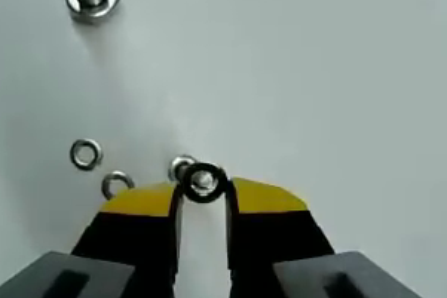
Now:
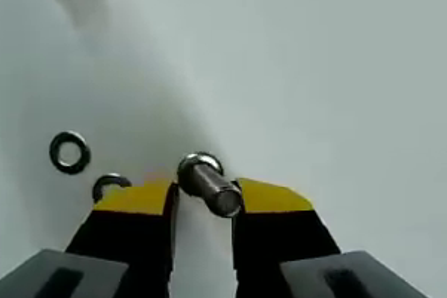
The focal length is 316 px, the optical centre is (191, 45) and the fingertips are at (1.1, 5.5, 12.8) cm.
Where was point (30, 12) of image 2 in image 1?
[54, 45]
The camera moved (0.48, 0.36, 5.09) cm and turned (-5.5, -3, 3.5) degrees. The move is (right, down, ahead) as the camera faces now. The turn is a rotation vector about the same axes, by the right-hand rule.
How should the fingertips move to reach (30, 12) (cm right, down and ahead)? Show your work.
Match in image 1: (54, 45)
Lens distortion: too large to triangulate
Depth ≈ 14.1 cm
Right of the camera ≈ -8.0 cm
Down from the camera ≈ -1.6 cm
From the fingertips = (right, down, depth) - fingertips = (-8.0, -1.6, 14.1) - (1.1, 5.5, 12.8) = (-9.1, -7.1, 1.3) cm
Is that point where the fingertips would close? no
